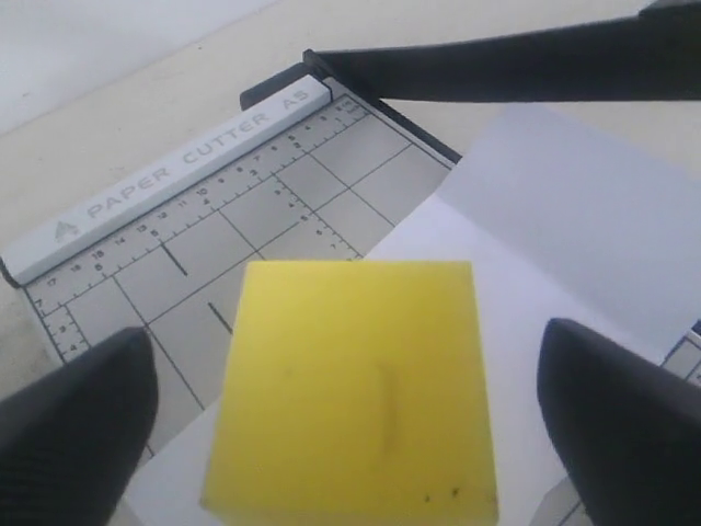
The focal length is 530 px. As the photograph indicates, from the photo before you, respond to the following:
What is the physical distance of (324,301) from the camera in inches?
5.26

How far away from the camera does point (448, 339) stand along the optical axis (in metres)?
0.13

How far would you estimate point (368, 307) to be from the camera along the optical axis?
13.2 centimetres

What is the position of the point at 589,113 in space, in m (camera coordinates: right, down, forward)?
(0.140, -0.071, 0.303)

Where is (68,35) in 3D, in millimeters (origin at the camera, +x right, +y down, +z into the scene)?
(-165, -123, 321)

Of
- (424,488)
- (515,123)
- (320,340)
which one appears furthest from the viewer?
(515,123)

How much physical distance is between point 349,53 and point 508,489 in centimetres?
20.2

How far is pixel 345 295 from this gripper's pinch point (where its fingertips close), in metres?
0.02

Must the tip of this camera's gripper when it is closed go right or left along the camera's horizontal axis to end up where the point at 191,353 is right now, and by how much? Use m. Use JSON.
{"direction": "left", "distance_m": 0.055}

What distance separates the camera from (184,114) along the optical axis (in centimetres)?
32.9

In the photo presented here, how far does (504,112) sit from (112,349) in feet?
0.63

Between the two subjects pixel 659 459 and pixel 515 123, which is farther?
pixel 515 123

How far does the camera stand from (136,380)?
11.4cm

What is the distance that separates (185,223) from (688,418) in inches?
7.66

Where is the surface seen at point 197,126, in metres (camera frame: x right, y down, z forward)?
(-0.088, -0.068, 0.321)

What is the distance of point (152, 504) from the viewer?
16.4 cm

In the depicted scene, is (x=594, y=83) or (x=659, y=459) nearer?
(x=659, y=459)

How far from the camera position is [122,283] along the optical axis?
21.3 cm

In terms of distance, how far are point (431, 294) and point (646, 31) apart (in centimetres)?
9.3

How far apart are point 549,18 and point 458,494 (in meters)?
0.34

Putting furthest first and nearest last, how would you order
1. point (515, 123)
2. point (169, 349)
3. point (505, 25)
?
point (505, 25)
point (515, 123)
point (169, 349)

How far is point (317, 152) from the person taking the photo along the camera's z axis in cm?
24.8

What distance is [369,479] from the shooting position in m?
0.11

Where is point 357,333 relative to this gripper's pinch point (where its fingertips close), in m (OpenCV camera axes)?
(0.004, -0.005, 0.006)

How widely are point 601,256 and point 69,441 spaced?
0.18m

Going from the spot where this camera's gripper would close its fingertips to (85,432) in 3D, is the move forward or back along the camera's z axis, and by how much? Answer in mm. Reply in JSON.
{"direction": "back", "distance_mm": 27}

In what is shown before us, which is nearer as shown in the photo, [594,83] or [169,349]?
[594,83]
